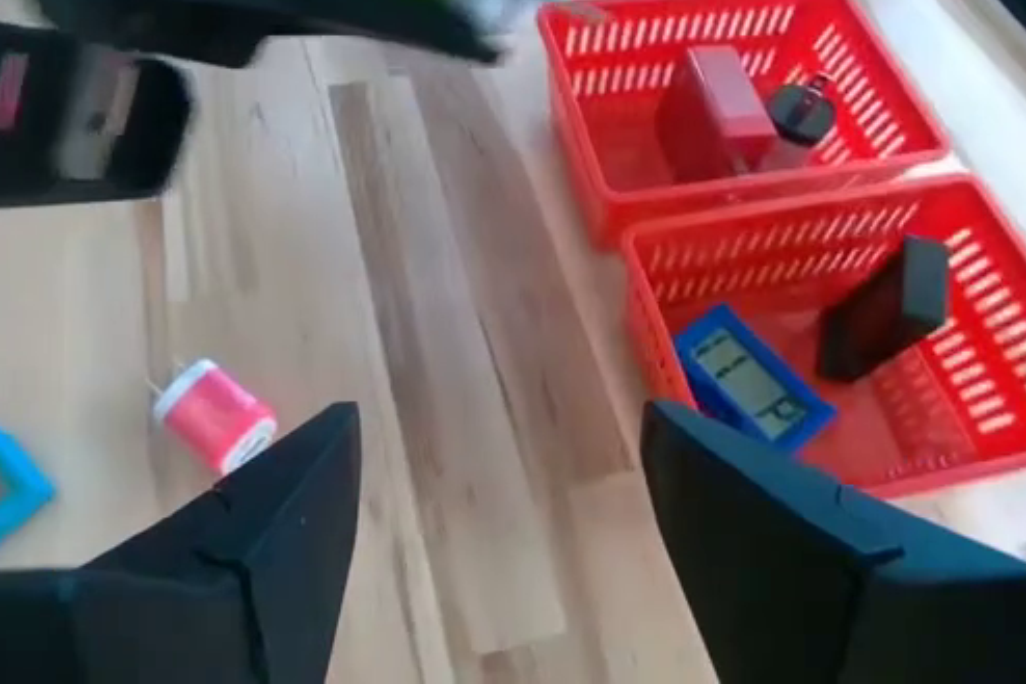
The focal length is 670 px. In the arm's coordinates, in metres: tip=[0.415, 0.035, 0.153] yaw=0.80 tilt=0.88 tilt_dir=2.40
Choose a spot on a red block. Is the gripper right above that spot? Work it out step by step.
Red block: pixel (719, 104)
Spot straight below the gripper: (493, 573)
Offset right in the image ≈ 0.103 m
Offset up in the image ≈ 0.185 m
Image right, in the arm's axes = (cos(yaw), sin(yaw)) = (cos(0.80), sin(0.80)) = (0.697, 0.717)
Image up, in the arm's axes = (-sin(yaw), cos(yaw)) = (-0.717, 0.697)
Move = offset right · image right + offset up · image up = 0.103 · (0.697, 0.717) + 0.185 · (-0.717, 0.697) = (-0.061, 0.203) m
New position = tip + move = (0.415, 0.035) + (-0.061, 0.203) = (0.354, 0.238) m
Length of the move = √((-0.061)² + 0.203²) = 0.212 m
Lined up (within 0.02 m)? 0.212 ≥ 0.02, so no
